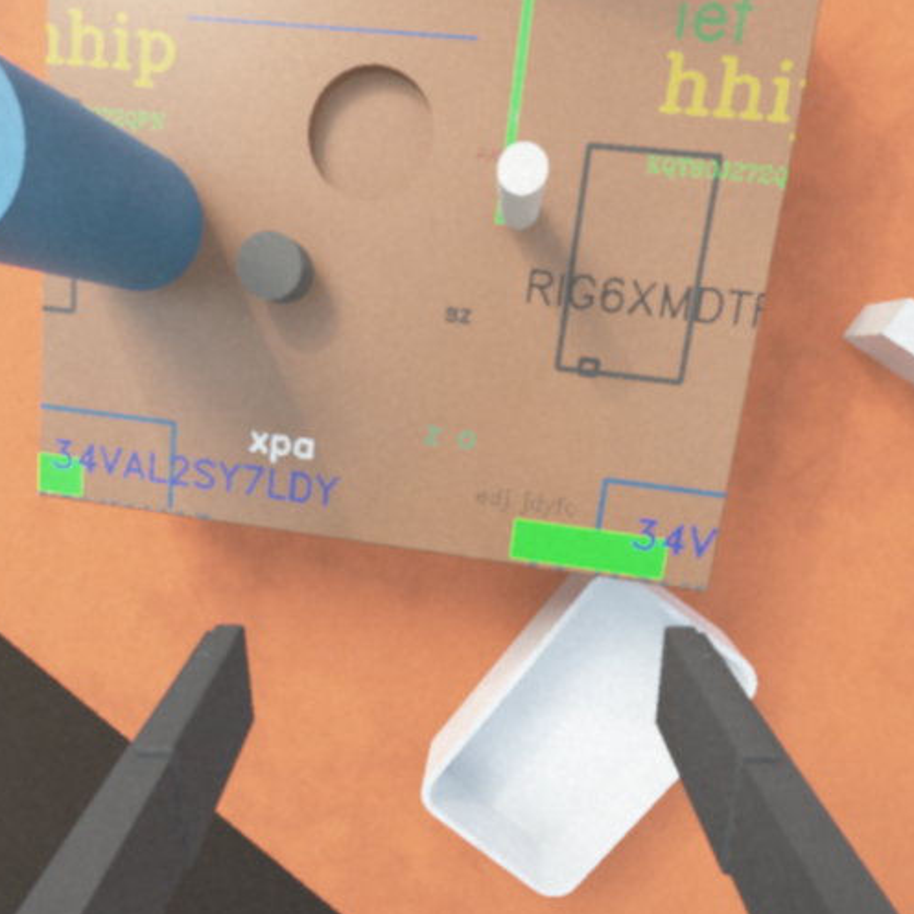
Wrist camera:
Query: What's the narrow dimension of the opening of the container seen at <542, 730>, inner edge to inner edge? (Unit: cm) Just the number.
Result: 4.5
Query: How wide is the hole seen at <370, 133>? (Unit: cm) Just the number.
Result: 2.5
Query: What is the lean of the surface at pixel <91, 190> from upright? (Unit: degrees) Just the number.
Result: 0
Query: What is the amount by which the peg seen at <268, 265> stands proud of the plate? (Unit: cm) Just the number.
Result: 0.8
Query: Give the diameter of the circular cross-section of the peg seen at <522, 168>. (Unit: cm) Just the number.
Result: 0.7
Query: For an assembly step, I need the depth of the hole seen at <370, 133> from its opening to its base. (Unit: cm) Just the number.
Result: 0.4
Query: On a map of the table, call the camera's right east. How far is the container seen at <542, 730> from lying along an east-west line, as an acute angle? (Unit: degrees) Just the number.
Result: 54
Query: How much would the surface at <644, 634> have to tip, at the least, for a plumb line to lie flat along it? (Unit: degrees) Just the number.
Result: 90
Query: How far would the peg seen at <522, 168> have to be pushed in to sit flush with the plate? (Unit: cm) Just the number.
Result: 2.6
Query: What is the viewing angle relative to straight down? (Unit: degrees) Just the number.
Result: 9
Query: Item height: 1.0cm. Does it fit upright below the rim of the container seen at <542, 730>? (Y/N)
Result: Y.
